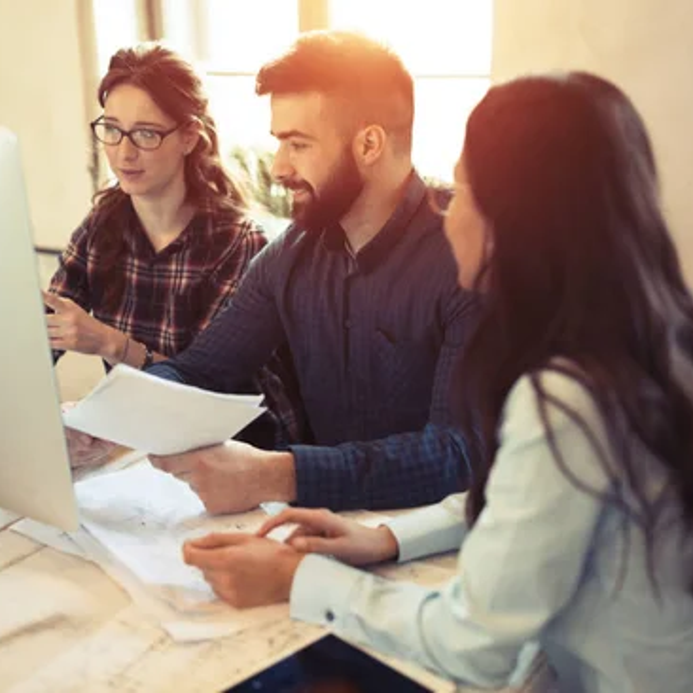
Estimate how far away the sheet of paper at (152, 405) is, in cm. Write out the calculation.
Opposite edges: (62, 419), (266, 410)
True span ≈ 20.9 cm
Span in pixels = √((266 − 62)² + (419 − 410)²) = 204 px
Focal length ≈ 950 px
Distance = focal length × true span ÷ span in pixels = 950 × 20.9 ÷ 204 = 97.3 cm
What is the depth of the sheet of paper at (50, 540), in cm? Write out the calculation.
Opposite edges: (8, 528), (92, 559)
True span ≈ 9.6 cm
Span in pixels = √((92 − 8)² + (559 − 528)²) = 90 px
Distance = focal length × true span ÷ span in pixels = 950 × 9.6 ÷ 90 = 101.3 cm
